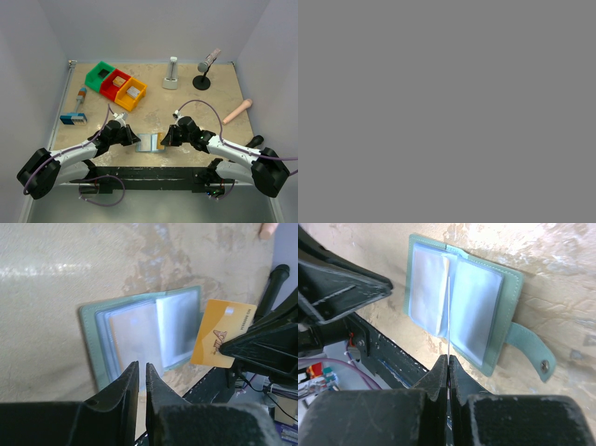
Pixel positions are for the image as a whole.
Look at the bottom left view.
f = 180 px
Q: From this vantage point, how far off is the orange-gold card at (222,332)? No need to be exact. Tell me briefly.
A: That's 21 cm.
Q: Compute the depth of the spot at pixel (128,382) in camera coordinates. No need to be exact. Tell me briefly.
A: About 10 cm from the camera.
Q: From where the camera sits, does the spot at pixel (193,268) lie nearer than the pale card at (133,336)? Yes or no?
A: no
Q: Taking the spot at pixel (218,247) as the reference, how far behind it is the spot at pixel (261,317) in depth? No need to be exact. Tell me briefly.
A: Something like 20 cm.
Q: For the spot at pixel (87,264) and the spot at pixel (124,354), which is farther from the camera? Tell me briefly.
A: the spot at pixel (124,354)
